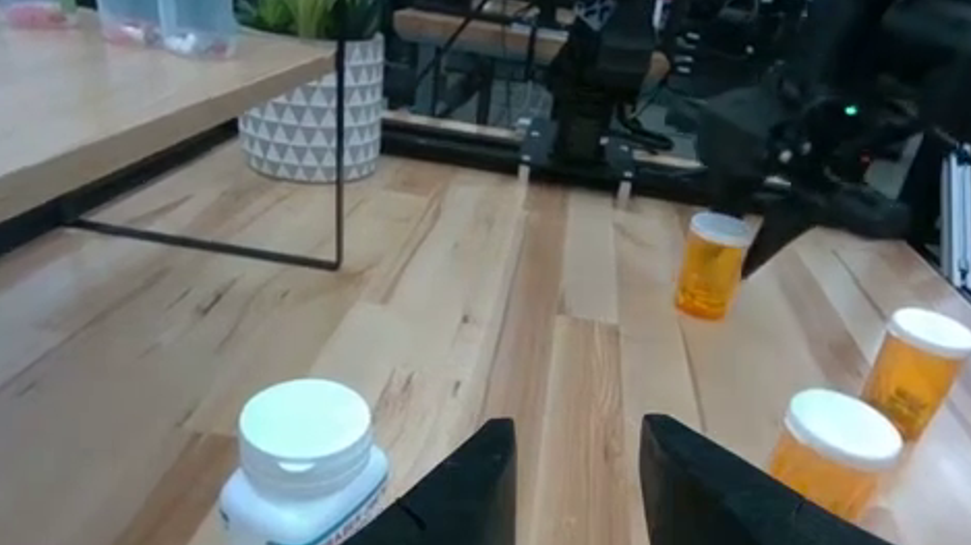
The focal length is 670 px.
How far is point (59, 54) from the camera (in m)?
0.302
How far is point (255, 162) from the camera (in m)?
0.614
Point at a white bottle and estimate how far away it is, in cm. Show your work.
Location: (299, 498)
Opposite edges: (230, 477), (386, 477)
Span in the image = 386 - 230 = 156 px
Real span ≈ 4.7 cm
Depth = focal length * real span / span in the image = 670 * 4.7 / 156 = 20.2 cm
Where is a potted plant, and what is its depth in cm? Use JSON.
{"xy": [305, 9], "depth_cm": 56.0}
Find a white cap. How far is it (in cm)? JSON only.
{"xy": [837, 425], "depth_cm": 27.0}
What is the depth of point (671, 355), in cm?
43.8
